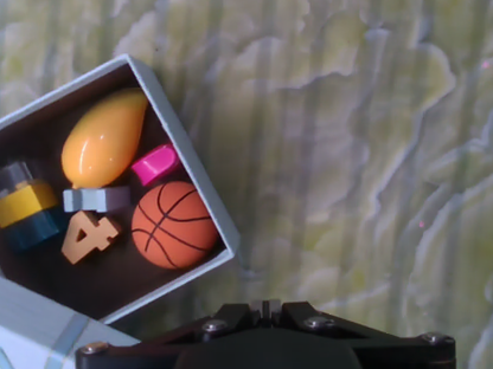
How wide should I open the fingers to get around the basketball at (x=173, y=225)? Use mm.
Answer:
52
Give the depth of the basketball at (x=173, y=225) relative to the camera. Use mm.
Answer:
348
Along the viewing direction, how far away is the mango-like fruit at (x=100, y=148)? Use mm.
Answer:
371
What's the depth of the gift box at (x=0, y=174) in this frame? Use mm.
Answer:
374
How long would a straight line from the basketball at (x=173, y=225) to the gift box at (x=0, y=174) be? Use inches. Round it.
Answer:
5
